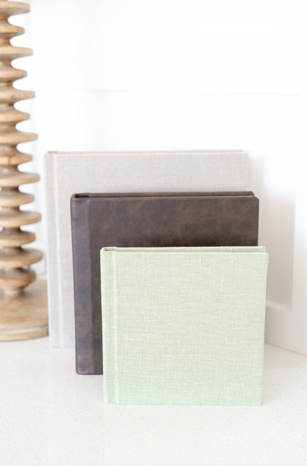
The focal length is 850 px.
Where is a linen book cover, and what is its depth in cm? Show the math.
Position in the image: (115, 181)
Endpoints: (46, 256), (239, 150)
Size in pixels = √((239 - 46)² + (256 - 150)²) = 220 px
Physical size ≈ 33.2 cm
Depth = focal length × physical size / size in pixels = 850 × 33.2 / 220 = 128.3 cm
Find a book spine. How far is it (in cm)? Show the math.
Position in the image: (52, 250)
Endpoints: (49, 153), (54, 346)
Size in pixels = √((54 - 49)² + (346 - 153)²) = 193 px
Physical size ≈ 29.7 cm
Depth = focal length × physical size / size in pixels = 850 × 29.7 / 193 = 130.8 cm
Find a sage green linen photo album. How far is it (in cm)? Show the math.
Position in the image: (183, 325)
Endpoints: (103, 331), (264, 317)
Size in pixels = √((264 - 103)² + (331 - 317)²) = 162 px
Physical size ≈ 21.7 cm
Depth = focal length × physical size / size in pixels = 850 × 21.7 / 162 = 113.9 cm
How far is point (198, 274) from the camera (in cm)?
113.3
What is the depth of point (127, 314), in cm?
114.5
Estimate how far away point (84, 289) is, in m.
1.228
